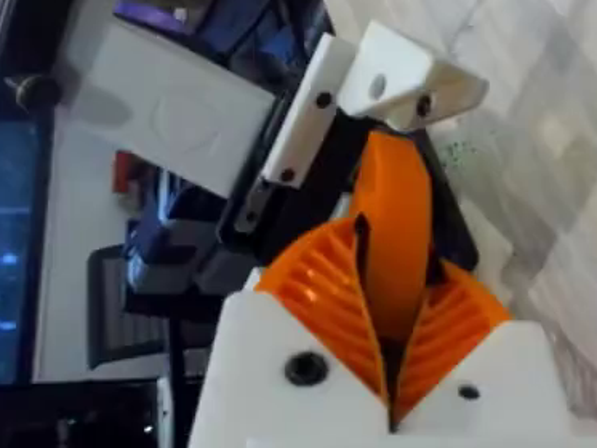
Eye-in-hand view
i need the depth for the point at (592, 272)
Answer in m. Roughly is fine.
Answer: Approximately 0.32m.
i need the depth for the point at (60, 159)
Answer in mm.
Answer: Approximately 3447mm.
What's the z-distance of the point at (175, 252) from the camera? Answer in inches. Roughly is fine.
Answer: Approximately 20in.
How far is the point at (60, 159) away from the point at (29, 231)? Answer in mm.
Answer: Approximately 448mm.
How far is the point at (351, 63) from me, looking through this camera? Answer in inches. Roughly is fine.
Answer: Approximately 10in.
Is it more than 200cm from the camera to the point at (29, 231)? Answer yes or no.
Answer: Yes.
